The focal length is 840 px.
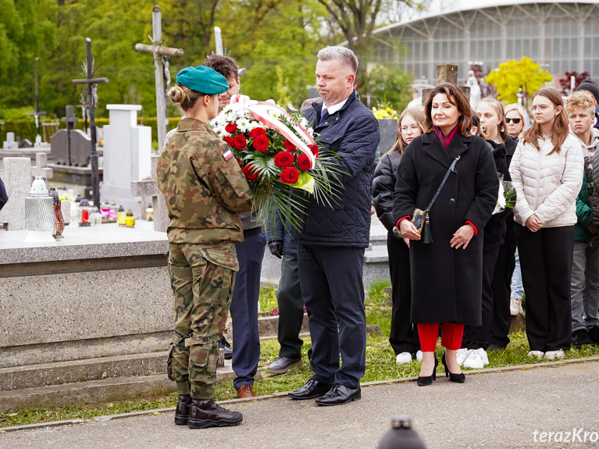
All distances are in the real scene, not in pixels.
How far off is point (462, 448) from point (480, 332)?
6.93 feet

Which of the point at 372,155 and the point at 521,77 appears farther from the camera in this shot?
the point at 521,77

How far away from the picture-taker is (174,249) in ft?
15.5

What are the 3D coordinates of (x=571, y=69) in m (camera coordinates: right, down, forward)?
(24.30, -13.90, 74.27)

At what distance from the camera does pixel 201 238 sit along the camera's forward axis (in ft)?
15.1

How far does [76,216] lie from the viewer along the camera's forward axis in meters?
13.1

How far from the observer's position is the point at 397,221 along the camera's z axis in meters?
5.57

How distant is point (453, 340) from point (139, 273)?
218 centimetres

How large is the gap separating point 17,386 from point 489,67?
73150 mm

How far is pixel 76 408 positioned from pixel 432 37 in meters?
73.6

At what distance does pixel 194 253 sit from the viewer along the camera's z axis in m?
4.61

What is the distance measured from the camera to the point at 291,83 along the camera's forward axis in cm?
4264

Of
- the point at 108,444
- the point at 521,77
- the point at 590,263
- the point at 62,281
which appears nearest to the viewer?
the point at 108,444

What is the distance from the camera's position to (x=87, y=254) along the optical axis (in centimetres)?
547

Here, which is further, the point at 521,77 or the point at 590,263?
the point at 521,77

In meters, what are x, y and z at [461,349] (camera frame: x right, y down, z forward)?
(1.24, 0.96, 6.40)

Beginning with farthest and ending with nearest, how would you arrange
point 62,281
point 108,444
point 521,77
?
point 521,77
point 62,281
point 108,444

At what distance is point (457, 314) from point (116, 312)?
2.27m

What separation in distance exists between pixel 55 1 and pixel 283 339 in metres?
57.7

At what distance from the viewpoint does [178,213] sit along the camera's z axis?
15.2ft

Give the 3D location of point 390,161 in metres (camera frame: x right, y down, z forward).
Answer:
(0.70, -0.49, 6.49)

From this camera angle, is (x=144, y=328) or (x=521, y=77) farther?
(x=521, y=77)

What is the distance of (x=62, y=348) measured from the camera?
217 inches
